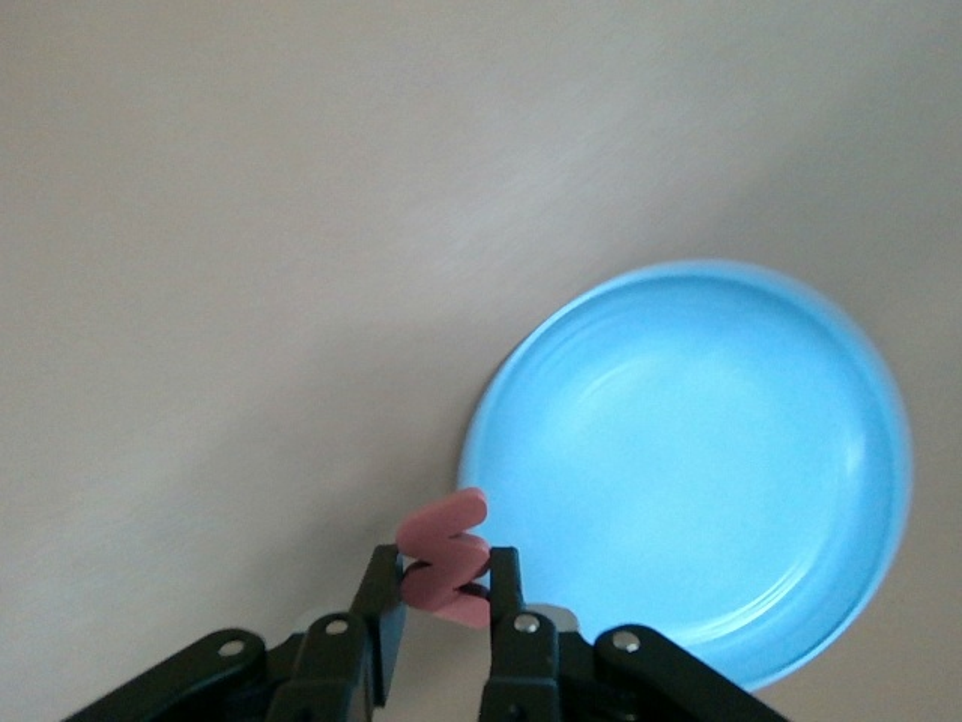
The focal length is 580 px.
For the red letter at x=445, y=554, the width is 2 cm.
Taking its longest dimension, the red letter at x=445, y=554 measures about 3 cm.
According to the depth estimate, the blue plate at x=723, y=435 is 27 cm from the camera.
